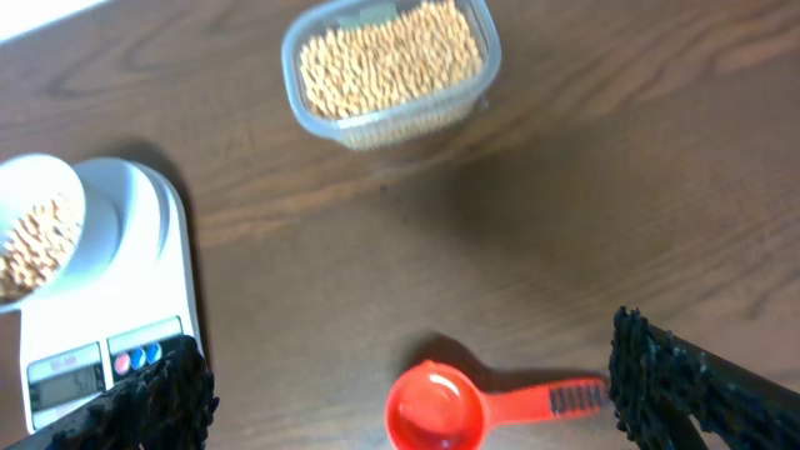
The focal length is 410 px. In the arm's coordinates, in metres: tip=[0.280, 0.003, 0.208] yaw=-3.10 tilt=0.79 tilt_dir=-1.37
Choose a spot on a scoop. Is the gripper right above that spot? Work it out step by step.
Scoop: pixel (443, 414)
Going straight down, the gripper lands at: (442, 371)
Error right in the picture ≈ -0.001 m
Error up in the picture ≈ -0.028 m
Picture right, in the arm's axes = (cos(yaw), sin(yaw)) = (cos(-3.10), sin(-3.10)) = (-0.999, -0.042)
Picture up, in the arm's axes = (-sin(yaw), cos(yaw)) = (0.042, -0.999)
Move = error right * picture right + error up * picture up = -0.001 * (-0.999, -0.042) + (-0.028) * (0.042, -0.999) = (0.000, 0.028) m
New position = tip + move = (0.280, 0.003) + (0.000, 0.028) = (0.280, 0.031) m
Distance to move = sqrt(0.000^2 + 0.028^2) = 0.028 m
Lined up (within 0.02 m)? 0.028 >= 0.02, so no
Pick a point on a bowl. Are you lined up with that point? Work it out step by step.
Bowl: pixel (40, 179)
Going straight down, the gripper lands at: (442, 371)
Error right in the picture ≈ -0.319 m
Error up in the picture ≈ 0.144 m
Picture right, in the arm's axes = (cos(yaw), sin(yaw)) = (cos(-3.10), sin(-3.10)) = (-0.999, -0.042)
Picture up, in the arm's axes = (-sin(yaw), cos(yaw)) = (0.042, -0.999)
Move = error right * picture right + error up * picture up = -0.319 * (-0.999, -0.042) + 0.144 * (0.042, -0.999) = (0.325, -0.130) m
New position = tip + move = (0.280, 0.003) + (0.325, -0.130) = (0.605, -0.127) m
Distance to move = sqrt(0.325^2 + (-0.130)^2) = 0.350 m
Lined up (within 0.02 m)? 0.350 >= 0.02, so no
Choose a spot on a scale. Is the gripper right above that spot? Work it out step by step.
Scale: pixel (101, 329)
Going straight down, the gripper lands at: (442, 371)
Error right in the picture ≈ -0.276 m
Error up in the picture ≈ 0.031 m
Picture right, in the arm's axes = (cos(yaw), sin(yaw)) = (cos(-3.10), sin(-3.10)) = (-0.999, -0.042)
Picture up, in the arm's axes = (-sin(yaw), cos(yaw)) = (0.042, -0.999)
Move = error right * picture right + error up * picture up = -0.276 * (-0.999, -0.042) + 0.031 * (0.042, -0.999) = (0.277, -0.019) m
New position = tip + move = (0.280, 0.003) + (0.277, -0.019) = (0.557, -0.016) m
Distance to move = sqrt(0.277^2 + (-0.019)^2) = 0.278 m
Lined up (within 0.02 m)? 0.278 >= 0.02, so no
